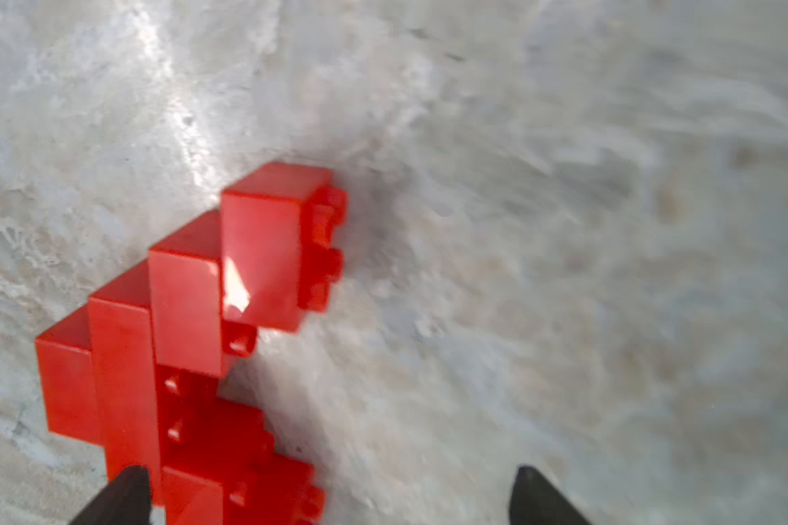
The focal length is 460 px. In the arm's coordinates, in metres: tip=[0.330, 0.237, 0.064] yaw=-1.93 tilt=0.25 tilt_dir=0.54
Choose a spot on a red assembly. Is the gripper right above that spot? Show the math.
Red assembly: pixel (136, 360)
Spot straight below the gripper: (373, 353)
Gap right in the image ≈ -0.059 m
Gap up in the image ≈ 0.009 m
Image right, in the arm's axes = (cos(yaw), sin(yaw)) = (cos(-1.93), sin(-1.93)) = (-0.352, -0.936)
Image up, in the arm's axes = (-sin(yaw), cos(yaw)) = (0.936, -0.352)
Move = gap right × image right + gap up × image up = -0.059 × (-0.352, -0.936) + 0.009 × (0.936, -0.352) = (0.029, 0.052) m
Goal = tip + move = (0.330, 0.237) + (0.029, 0.052) = (0.359, 0.289) m
Distance to move = √(0.029² + 0.052²) = 0.060 m
Lined up (within 0.02 m)? 0.060 ≥ 0.02, so no
